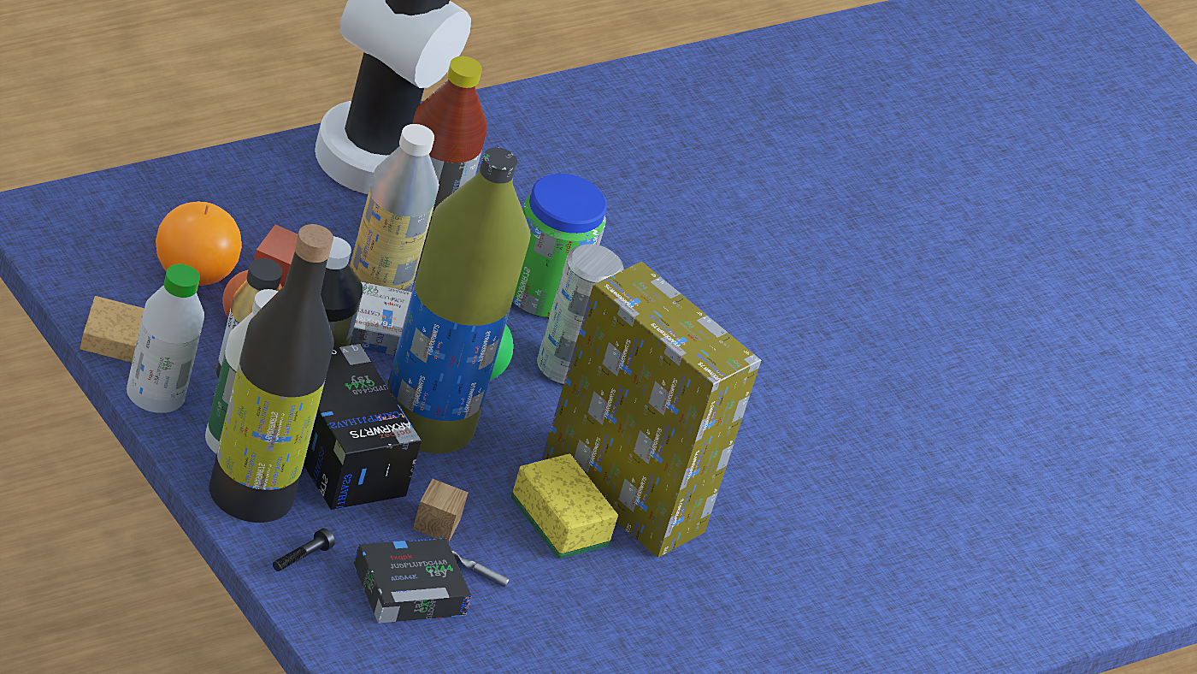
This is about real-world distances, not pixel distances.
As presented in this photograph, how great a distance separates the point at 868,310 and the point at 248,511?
72.8cm

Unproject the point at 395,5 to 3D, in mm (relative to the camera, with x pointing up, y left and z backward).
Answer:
(307, 188, -4905)

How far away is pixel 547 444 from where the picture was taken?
4.775 meters

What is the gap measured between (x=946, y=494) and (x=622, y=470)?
0.342m

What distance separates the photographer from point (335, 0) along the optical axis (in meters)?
6.236

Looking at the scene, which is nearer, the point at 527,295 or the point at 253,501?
the point at 253,501

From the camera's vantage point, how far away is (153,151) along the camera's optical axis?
5.949 meters

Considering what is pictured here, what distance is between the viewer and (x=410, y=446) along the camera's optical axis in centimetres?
466.4

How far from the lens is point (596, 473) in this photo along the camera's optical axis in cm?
474.1

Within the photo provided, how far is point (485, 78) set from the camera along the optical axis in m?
6.188

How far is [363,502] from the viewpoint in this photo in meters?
4.687

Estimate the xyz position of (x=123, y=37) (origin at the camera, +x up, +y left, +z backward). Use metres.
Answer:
(0.345, 0.547, -6.092)

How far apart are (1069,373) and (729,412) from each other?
526 mm

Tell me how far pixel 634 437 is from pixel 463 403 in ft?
0.527

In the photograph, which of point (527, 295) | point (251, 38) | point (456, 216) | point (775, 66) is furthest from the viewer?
point (251, 38)

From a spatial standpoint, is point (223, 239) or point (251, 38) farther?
point (251, 38)

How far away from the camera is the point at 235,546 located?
4.611m
